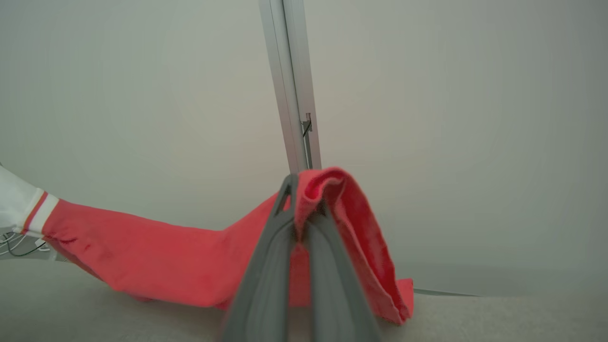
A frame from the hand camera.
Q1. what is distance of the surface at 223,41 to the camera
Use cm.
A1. 38.5 centimeters

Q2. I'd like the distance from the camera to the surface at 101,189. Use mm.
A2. 603 millimeters

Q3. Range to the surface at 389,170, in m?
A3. 0.423 meters

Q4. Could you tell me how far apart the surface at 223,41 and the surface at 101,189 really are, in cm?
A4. 53.3 centimeters

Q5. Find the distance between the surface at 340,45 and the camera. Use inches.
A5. 13.9 inches

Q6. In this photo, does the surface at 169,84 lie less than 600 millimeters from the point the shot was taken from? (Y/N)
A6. Y

